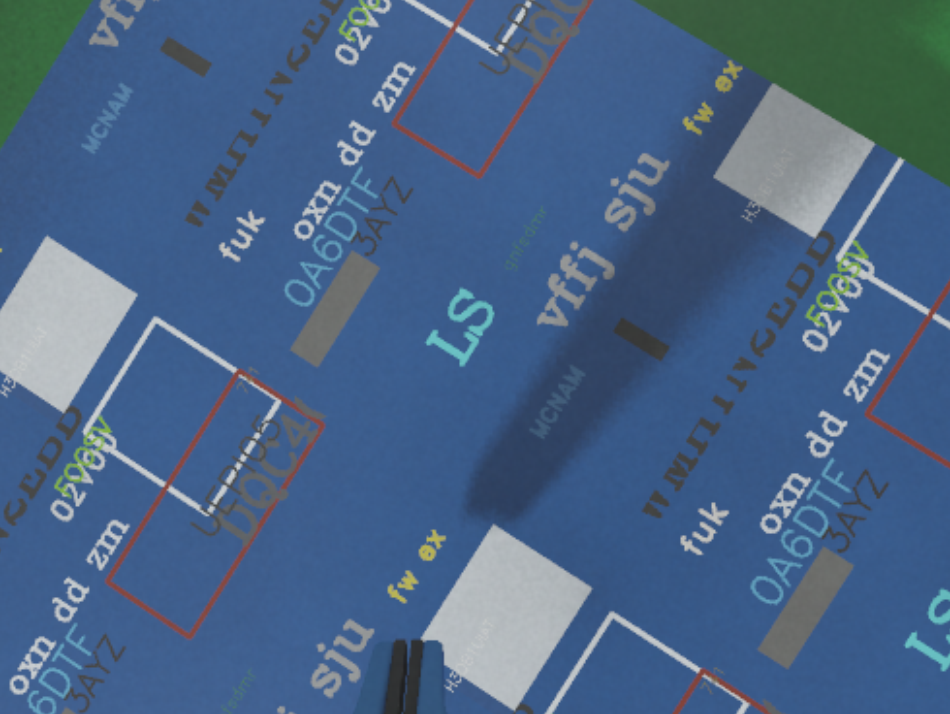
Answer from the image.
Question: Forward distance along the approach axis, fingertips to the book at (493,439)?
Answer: About 2.0 cm, forward only.

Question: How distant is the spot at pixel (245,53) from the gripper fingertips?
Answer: Around 9.5 cm, I'd say.

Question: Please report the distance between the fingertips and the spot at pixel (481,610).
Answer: It measures 1.5 cm.

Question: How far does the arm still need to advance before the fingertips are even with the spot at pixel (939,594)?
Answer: 0.6 cm from the fingertips.

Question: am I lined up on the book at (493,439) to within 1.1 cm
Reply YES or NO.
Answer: NO

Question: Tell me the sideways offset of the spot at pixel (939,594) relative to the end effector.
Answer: 7.7 cm right, approximately.

